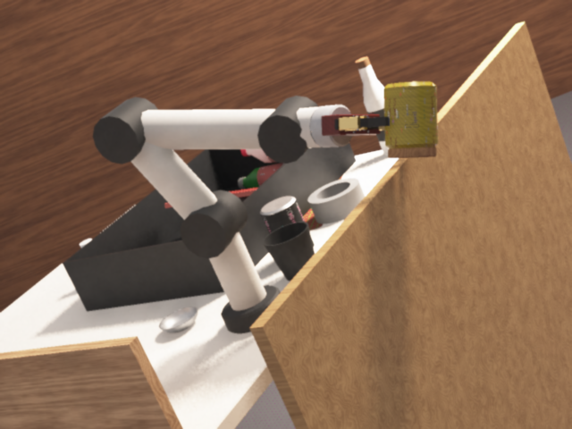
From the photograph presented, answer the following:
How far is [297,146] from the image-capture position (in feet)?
5.548

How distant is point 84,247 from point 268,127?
71.6 cm

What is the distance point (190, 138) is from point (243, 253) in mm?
218

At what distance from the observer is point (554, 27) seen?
15.137 ft

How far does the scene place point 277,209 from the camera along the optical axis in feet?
6.518

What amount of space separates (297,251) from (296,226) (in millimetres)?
79

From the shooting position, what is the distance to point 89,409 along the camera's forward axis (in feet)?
4.904

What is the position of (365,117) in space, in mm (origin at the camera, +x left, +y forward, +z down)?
(-119, 1564, -146)

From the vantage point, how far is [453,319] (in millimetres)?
1685

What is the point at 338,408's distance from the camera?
1.369 meters

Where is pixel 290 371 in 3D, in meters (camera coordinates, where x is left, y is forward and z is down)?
(-0.005, 1.294, 0.195)

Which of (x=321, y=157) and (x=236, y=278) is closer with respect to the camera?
(x=236, y=278)

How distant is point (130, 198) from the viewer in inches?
188.21

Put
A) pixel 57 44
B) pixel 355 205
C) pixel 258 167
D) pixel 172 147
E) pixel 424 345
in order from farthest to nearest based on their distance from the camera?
1. pixel 57 44
2. pixel 258 167
3. pixel 355 205
4. pixel 172 147
5. pixel 424 345

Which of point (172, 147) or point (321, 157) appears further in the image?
point (321, 157)

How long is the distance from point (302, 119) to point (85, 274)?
72.8 cm

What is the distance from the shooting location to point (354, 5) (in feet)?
14.926
